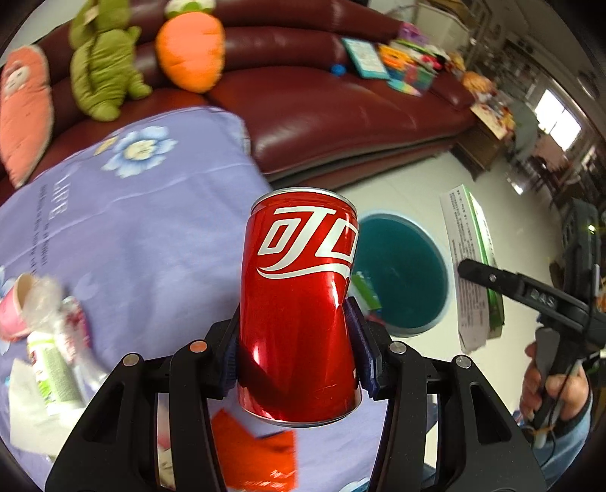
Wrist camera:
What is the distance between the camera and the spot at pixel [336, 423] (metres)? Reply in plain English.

The spot at pixel [336, 423] appears at a camera distance of 0.176 m.

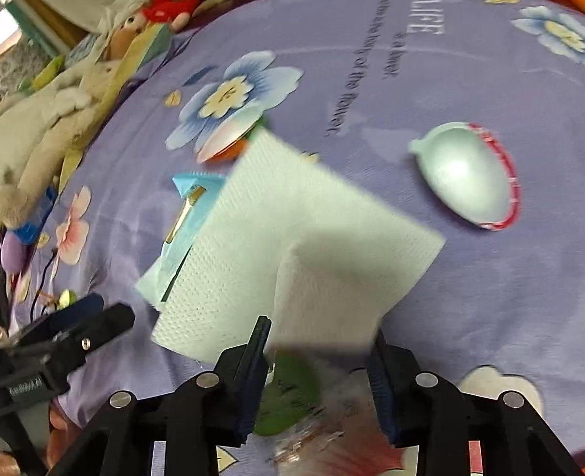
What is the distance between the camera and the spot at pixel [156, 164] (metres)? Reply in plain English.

The spot at pixel [156, 164] appears at a camera distance of 0.310 m.

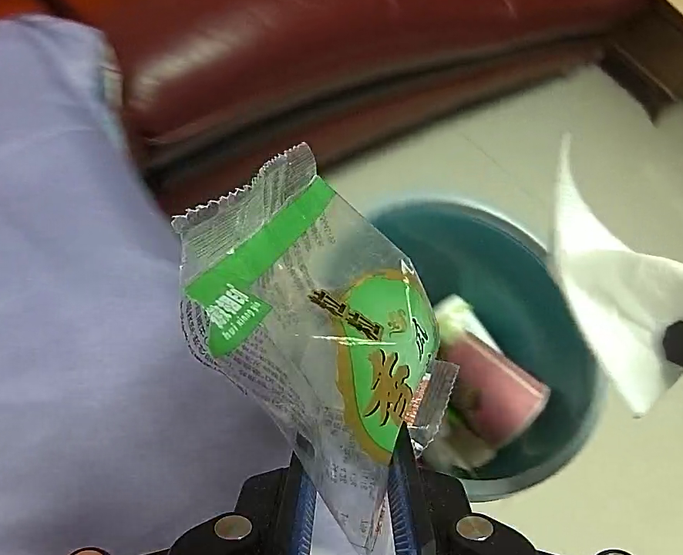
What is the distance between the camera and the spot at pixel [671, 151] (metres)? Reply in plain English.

The spot at pixel [671, 151] appears at a camera distance of 1.434 m.

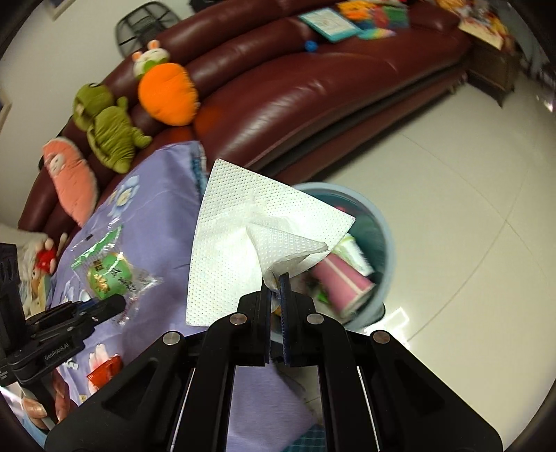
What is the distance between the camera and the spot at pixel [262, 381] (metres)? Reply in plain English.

The spot at pixel [262, 381] appears at a camera distance of 0.204 m.

